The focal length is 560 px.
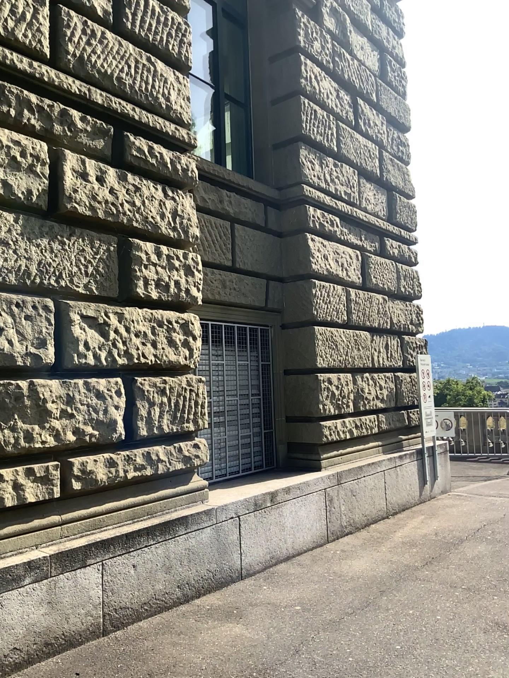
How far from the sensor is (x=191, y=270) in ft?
14.9

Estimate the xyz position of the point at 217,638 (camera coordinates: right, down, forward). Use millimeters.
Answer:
(-215, 1835, 3375)

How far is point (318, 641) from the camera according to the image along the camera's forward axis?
132 inches

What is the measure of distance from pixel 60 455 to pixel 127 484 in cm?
57

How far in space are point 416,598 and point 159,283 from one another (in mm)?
2947

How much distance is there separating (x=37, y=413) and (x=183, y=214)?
1.98 meters

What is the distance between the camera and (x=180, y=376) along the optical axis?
4352 mm

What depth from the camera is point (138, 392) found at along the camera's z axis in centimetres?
402

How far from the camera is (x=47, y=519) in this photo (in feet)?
11.2

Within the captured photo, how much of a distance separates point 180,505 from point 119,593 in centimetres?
82

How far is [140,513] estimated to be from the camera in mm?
3936

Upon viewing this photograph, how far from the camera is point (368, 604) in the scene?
3926 millimetres

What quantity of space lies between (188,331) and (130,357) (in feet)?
2.02

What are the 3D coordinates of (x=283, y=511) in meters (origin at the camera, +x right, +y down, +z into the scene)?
(0.27, 1.58, 4.95)

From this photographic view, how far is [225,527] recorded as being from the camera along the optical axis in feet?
14.4

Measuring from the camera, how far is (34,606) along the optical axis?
3.11 metres

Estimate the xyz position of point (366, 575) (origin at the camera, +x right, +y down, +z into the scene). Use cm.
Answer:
(90, 196, 454)
